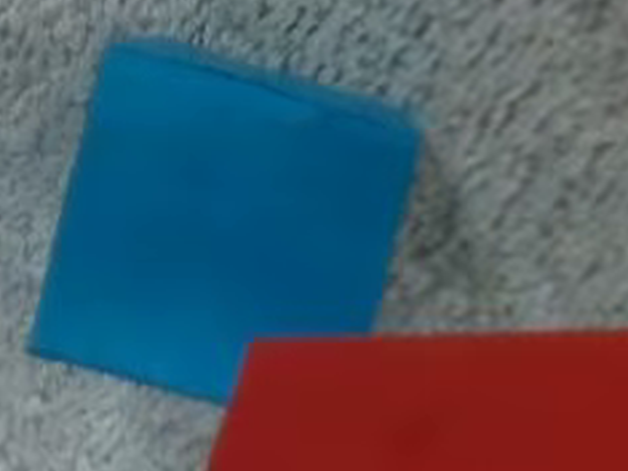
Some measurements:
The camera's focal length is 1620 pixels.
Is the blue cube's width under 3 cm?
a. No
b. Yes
a.
